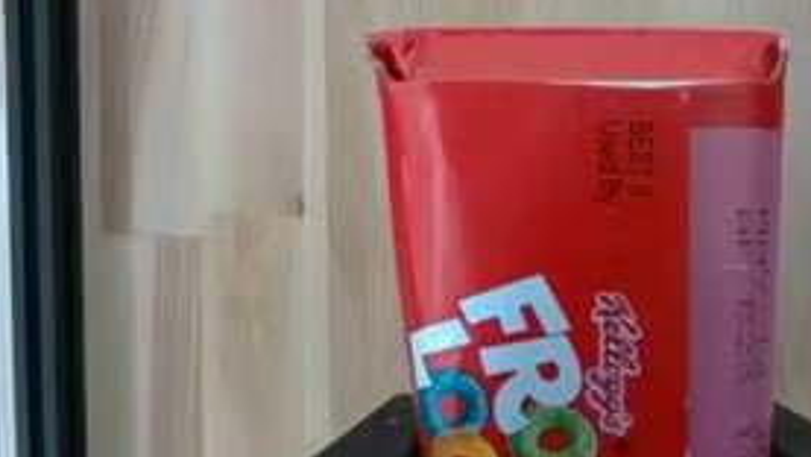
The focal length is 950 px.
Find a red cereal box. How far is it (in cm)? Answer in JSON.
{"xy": [584, 142], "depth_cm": 8.6}
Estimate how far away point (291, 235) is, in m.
0.373
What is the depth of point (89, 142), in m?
0.387
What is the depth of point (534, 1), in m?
0.210
